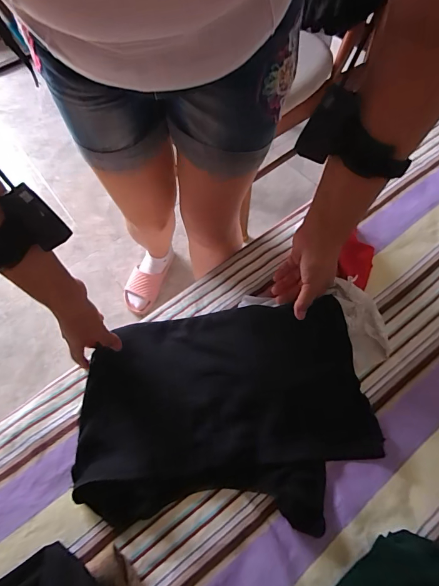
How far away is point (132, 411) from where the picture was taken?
514 millimetres

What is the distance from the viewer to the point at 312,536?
0.43 meters

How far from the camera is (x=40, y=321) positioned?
1025 mm

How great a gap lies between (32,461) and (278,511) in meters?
0.34

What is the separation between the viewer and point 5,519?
454 millimetres

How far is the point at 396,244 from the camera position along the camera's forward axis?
640mm

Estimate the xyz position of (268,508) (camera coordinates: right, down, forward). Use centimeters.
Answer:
(6.3, 27.5, 44.9)

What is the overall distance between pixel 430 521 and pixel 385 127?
0.47 meters

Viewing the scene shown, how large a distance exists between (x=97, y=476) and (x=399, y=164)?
52.0 cm

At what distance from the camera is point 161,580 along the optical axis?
0.42 meters

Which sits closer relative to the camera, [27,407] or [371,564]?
[371,564]

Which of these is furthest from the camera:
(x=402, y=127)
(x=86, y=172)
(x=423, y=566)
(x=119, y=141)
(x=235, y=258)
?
(x=86, y=172)

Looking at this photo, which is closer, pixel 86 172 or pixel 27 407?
pixel 27 407

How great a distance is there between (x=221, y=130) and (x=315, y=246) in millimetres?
209

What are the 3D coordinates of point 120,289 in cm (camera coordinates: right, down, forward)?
(-31.7, -1.2, 112.4)

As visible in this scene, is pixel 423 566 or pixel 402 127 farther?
pixel 423 566

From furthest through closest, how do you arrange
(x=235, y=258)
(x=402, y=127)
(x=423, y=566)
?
(x=235, y=258), (x=423, y=566), (x=402, y=127)

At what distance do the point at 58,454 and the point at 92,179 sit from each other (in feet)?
4.12

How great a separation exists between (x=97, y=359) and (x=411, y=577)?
1.602 feet

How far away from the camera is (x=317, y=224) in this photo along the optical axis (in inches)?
16.85

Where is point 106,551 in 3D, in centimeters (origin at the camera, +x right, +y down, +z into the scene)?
(-13.5, 30.9, 42.0)

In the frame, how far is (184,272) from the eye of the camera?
1135mm

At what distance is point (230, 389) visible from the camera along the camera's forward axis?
511 millimetres
